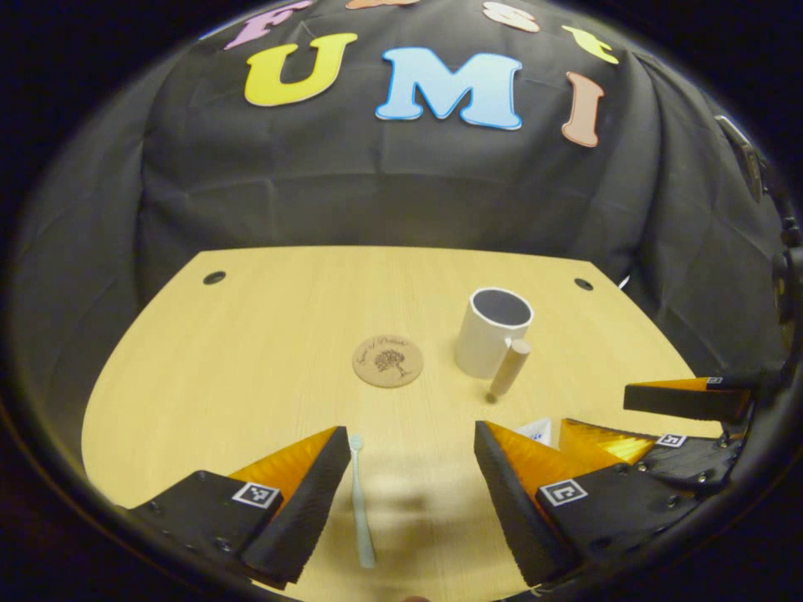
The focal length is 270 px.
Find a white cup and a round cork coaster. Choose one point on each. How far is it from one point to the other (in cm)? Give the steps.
White cup: at (499, 314), depth ≈ 38.2 cm
Round cork coaster: at (388, 358), depth ≈ 40.0 cm
Gap in the image plane ≈ 18.2 cm
Depth gap = 40.0 − 38.2 = 1.8 cm
Total distance = √(gap in the image plane² + depth gap²) = √(18.2² + 1.8²) = 18.3 cm
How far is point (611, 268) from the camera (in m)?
0.88
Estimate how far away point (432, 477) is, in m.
0.25
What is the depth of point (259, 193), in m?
0.65
